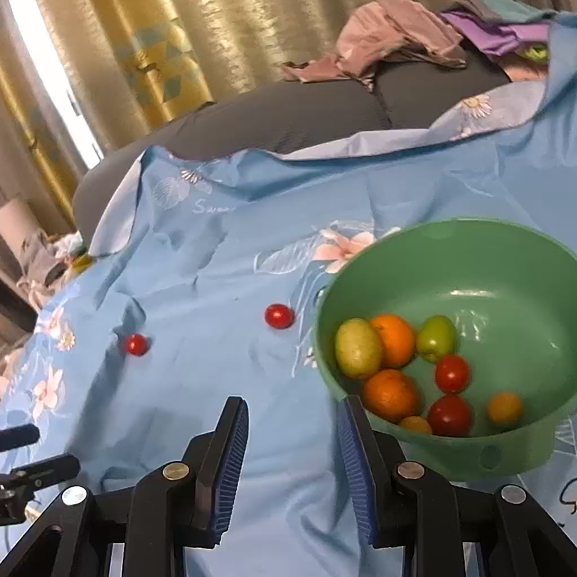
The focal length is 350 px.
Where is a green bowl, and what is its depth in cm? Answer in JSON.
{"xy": [528, 309], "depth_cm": 24.3}
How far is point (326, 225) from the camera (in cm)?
46.9
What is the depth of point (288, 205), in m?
0.57
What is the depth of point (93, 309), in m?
0.53
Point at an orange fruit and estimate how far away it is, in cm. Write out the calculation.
Position in the image: (399, 340)
Edge pixels: (387, 313), (403, 365)
Apparent span = √((403 - 387)² + (365 - 313)²) = 54 px
True span ≈ 4.2 cm
Depth = focal length × true span / apparent span = 350 × 4.2 / 54 = 27.2 cm
